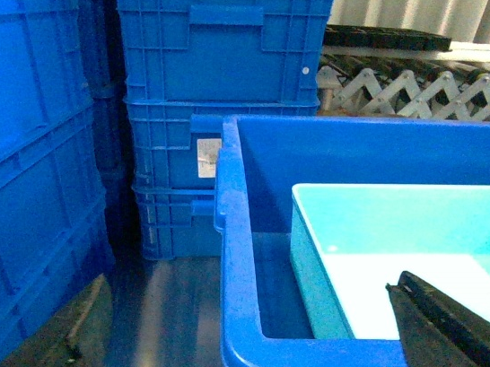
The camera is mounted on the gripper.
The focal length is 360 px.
Test item: indicate whether the tub at x=391, y=253 is located left or right of the gripper.
right
Does the TCP fall short of the tub at x=391, y=253 after 20 in along its heading?
no
